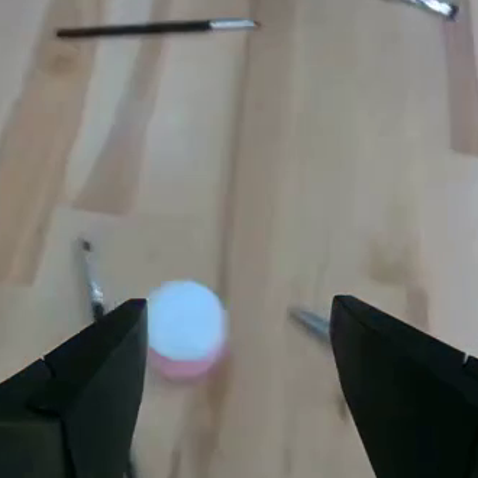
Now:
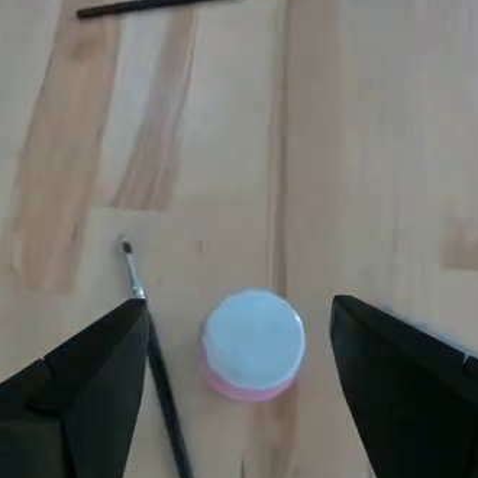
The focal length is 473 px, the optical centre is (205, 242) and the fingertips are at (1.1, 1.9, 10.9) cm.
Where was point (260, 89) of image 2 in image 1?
[217, 113]
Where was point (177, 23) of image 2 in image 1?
[147, 49]
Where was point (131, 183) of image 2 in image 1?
[94, 188]
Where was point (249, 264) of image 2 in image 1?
[194, 265]
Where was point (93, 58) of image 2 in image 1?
[69, 73]
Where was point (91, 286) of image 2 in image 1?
[52, 279]
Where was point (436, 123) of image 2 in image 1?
[366, 155]
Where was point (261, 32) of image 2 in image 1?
[223, 63]
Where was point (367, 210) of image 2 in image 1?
[301, 226]
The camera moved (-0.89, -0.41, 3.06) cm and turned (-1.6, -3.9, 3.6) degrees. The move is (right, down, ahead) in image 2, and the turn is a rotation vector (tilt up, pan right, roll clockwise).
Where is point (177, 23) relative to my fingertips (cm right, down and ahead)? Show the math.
Match in image 1: (147, 49)
Lens distortion: small
Without the rotation = (147, 49) rotated by (1.6, 3.9, -3.6) degrees = (167, 38)
Shift in y = 38 − 23 = 15 px
Pixels from centre = 38 − 242 = -204 px
Depth = (focal length × move down − pixels from centre × move ahead) ÷ shift = (473 × (-0.41) − (-204) × 3.06) ÷ 15 = (-193.93 − (-624.24)) ÷ 15 = 430.31 ÷ 15 = 28.7 cm
Right of the camera = (x − centre x) × depth ÷ focal length = (177 − 205) × 28.7 ÷ 473 = -1.7 cm
Down from the camera = (y − centre y) × depth ÷ focal length = (23 − 242) × 28.7 ÷ 473 = -13.3 cm
From the fingertips = (right, down, depth) − fingertips = (-1.7, -13.3, 28.7) − (1.1, 1.9, 10.9) = (-2.8, -15.2, 17.8) cm
If I closed now, would that point be between the fingertips? no
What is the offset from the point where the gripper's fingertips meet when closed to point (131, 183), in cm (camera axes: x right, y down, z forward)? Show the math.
Match in image 1: (94, 188)
Lens distortion: small
Without the rotation = (94, 188) rotated by (1.6, 3.9, -3.6) degrees = (124, 181)
Shift in x = 124 − 131 = -7 px, too small to triangulate
Depth ≈ 25.1 cm
Right of the camera = (x − centre x) × depth ÷ focal length = (131 − 205) × 25.1 ÷ 473 = -3.9 cm
Down from the camera = (y − centre y) × depth ÷ focal length = (183 − 242) × 25.1 ÷ 473 = -3.1 cm
From the fingertips = (right, down, depth) − fingertips = (-3.9, -3.1, 25.1) − (1.1, 1.9, 10.9) = (-5.0, -5.0, 14.2) cm
If I closed now, would that point be between the fingertips? no
